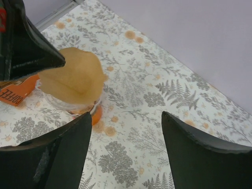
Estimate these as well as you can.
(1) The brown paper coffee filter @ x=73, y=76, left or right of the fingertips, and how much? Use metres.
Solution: Left: 0.098 m.
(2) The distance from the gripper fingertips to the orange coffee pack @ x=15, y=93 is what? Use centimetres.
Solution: About 38.7 cm.
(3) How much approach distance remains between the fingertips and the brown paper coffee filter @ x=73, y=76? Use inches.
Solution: About 5.1 in.
